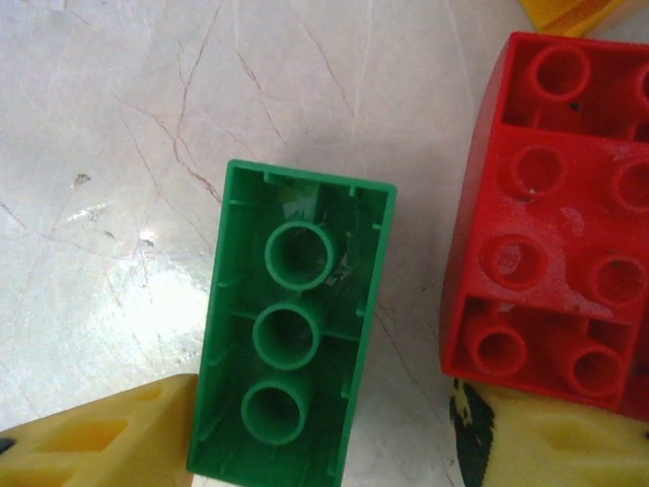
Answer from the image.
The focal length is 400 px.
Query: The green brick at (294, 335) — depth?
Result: The photo places the green brick at (294, 335) at a depth of 9.1 centimetres.
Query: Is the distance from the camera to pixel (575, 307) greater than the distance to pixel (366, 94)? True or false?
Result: false
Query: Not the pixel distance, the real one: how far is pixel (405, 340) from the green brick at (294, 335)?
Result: The distance separating pixel (405, 340) and the green brick at (294, 335) is roughly 2.7 centimetres.
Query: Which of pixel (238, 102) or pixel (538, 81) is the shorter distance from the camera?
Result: Pixel (238, 102) and pixel (538, 81) differ in depth, and the closer of them is pixel (538, 81).
